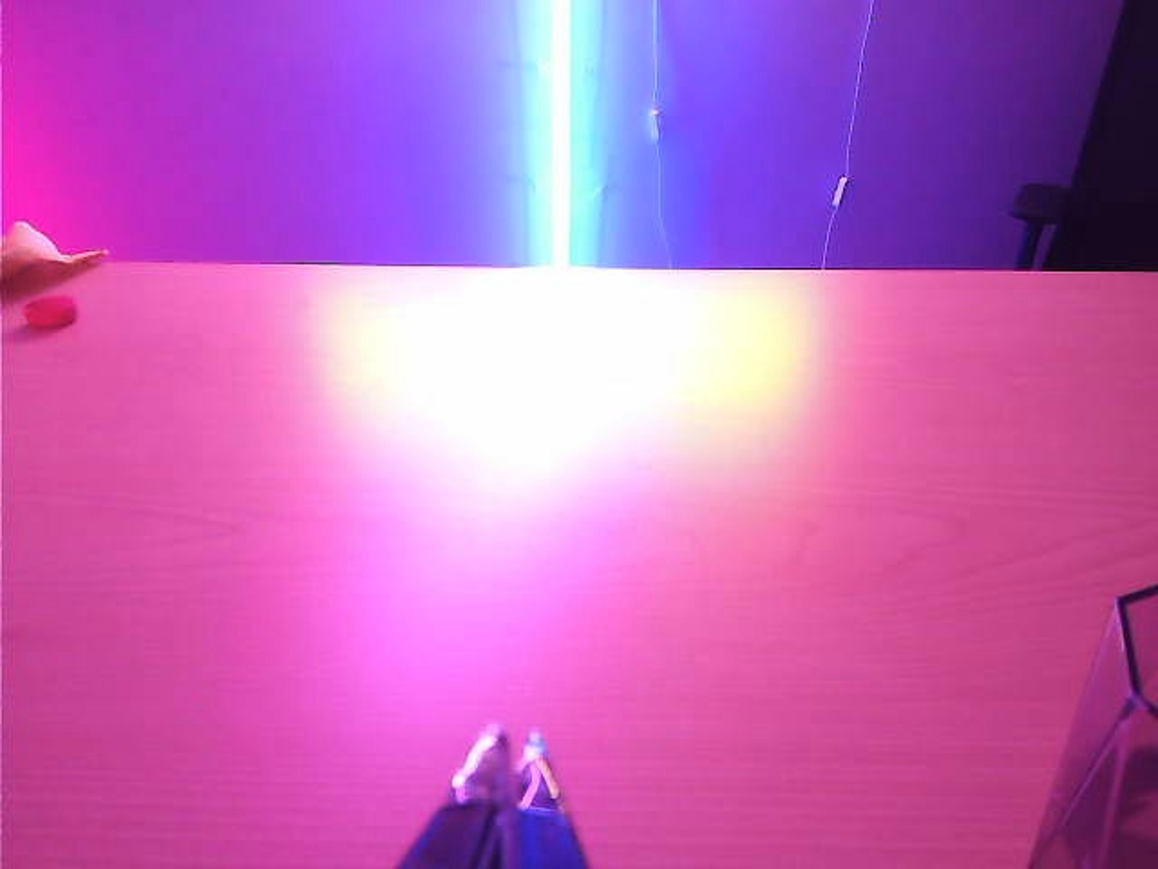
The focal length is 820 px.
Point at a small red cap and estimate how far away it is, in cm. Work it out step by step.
Pixel: (49, 314)
Opposite edges: (25, 317), (76, 309)
Span in the image = √((76 - 25)² + (317 - 309)²) = 52 px
Physical span ≈ 3.6 cm
Depth = focal length · physical span / span in the image = 820 · 3.6 / 52 = 56.8 cm
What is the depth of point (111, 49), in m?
1.725
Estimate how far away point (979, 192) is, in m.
1.906
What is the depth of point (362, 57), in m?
1.709
